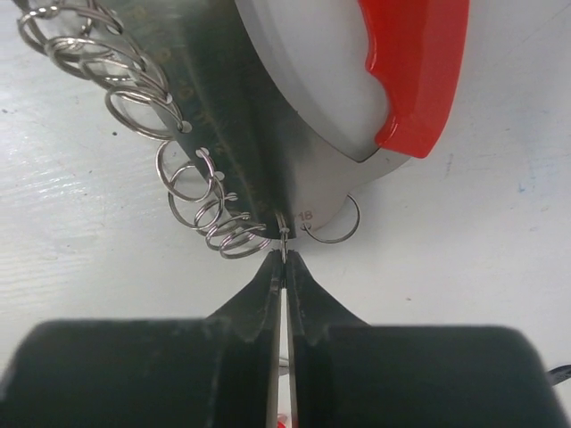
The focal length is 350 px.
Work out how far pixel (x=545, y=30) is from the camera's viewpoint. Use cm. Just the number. 10.1
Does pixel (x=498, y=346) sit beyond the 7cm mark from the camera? nope
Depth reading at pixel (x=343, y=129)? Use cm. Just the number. 11.6
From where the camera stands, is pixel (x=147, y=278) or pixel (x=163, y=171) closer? pixel (x=163, y=171)
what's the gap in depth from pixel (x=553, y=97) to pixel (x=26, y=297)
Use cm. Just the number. 4.8
